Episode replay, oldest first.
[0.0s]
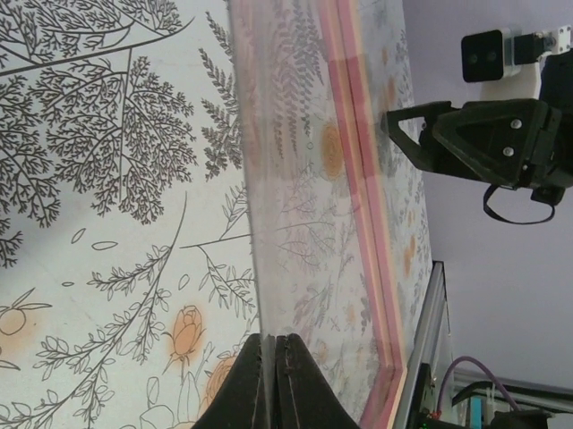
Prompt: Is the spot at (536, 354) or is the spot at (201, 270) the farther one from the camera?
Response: spot at (536, 354)

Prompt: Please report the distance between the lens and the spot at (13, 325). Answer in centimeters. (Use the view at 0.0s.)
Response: 10

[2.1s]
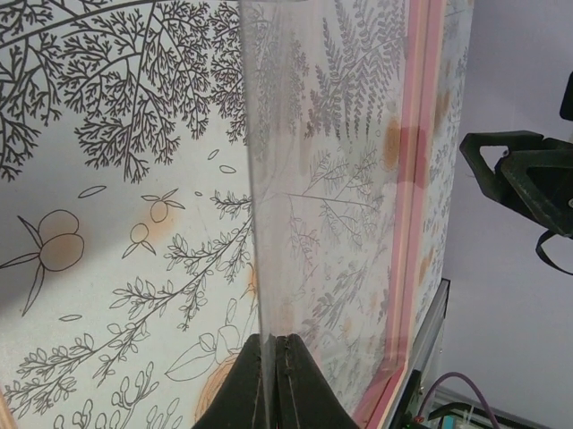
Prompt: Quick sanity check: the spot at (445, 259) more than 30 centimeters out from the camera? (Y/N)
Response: Y.

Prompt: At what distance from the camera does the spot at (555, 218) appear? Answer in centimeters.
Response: 31

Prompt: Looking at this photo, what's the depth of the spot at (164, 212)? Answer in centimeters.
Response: 12

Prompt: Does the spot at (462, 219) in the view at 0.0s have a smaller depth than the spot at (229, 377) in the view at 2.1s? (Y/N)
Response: N.

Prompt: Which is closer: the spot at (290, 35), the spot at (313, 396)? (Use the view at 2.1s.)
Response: spot at (313, 396)

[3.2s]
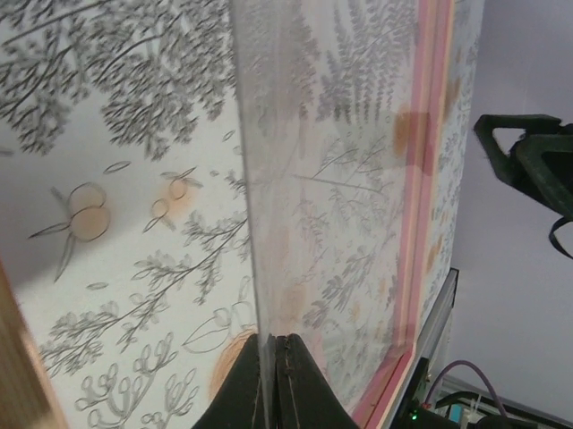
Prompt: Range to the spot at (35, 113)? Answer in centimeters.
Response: 8

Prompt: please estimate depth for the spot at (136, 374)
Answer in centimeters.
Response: 12

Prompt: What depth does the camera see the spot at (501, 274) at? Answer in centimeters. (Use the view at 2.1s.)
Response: 67

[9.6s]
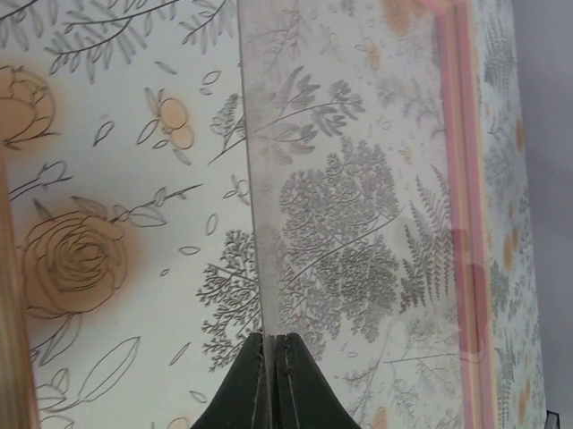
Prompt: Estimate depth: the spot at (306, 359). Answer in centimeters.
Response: 7

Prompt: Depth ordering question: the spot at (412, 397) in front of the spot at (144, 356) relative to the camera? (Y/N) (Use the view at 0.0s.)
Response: N.

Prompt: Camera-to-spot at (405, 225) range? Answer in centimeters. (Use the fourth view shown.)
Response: 24

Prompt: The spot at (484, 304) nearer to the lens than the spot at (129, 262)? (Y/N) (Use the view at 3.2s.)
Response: N.

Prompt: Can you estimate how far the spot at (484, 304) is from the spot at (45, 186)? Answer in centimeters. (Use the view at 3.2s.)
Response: 78

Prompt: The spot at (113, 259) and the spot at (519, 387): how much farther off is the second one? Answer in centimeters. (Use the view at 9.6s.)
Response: 37

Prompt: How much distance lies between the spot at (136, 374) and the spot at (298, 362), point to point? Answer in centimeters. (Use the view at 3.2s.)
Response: 7

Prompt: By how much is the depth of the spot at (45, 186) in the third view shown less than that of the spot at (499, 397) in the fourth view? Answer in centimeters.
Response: 32

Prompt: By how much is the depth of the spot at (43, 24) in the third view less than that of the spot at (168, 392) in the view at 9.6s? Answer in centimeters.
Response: 4

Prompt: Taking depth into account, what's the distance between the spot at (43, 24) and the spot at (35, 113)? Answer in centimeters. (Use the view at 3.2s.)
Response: 2

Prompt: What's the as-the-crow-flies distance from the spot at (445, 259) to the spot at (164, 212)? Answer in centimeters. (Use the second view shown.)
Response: 68

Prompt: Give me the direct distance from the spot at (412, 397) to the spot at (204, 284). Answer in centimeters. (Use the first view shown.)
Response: 43

